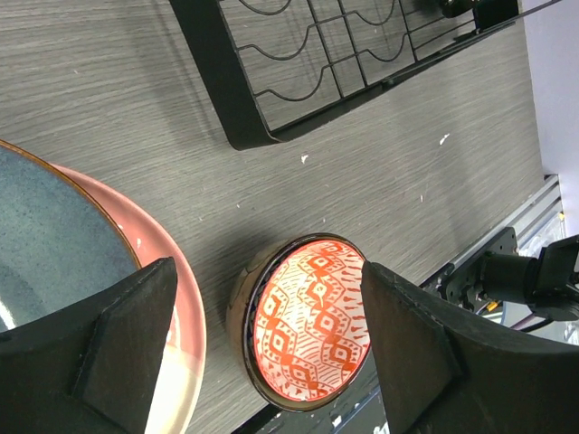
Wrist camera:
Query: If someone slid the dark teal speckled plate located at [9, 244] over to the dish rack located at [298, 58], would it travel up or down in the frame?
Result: Up.
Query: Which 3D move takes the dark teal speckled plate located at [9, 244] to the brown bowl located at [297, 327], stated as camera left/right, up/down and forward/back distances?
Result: Right: 5.5 inches / down: 3.1 inches / forward: 6.0 inches.
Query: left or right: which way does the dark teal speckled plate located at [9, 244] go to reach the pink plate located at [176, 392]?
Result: Right.
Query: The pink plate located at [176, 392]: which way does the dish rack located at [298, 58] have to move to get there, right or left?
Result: Left.
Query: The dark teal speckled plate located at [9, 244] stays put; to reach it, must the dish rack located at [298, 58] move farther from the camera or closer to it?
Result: Closer.
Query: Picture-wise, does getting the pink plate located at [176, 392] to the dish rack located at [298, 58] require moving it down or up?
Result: Up.
